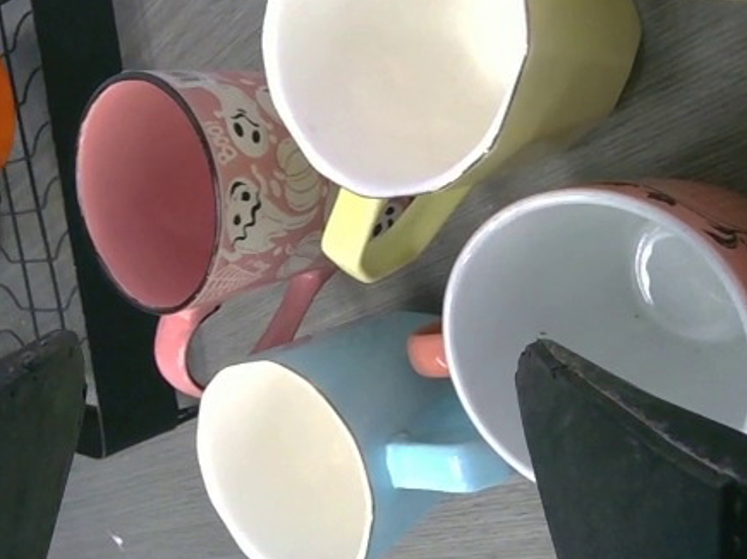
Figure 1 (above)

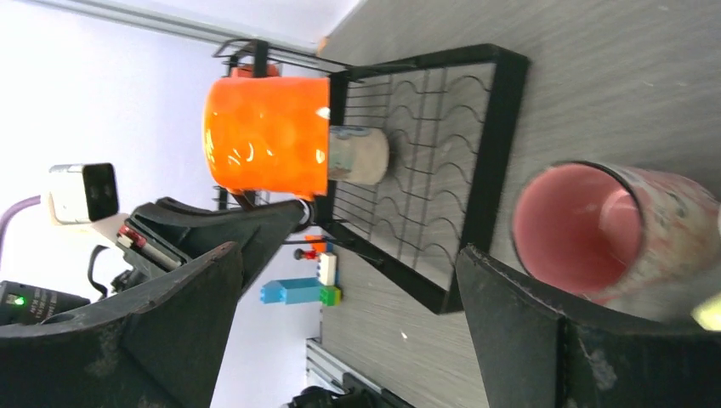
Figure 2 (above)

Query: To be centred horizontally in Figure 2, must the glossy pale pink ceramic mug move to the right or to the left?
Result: Left.
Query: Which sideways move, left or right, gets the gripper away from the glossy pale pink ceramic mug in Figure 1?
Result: Right.
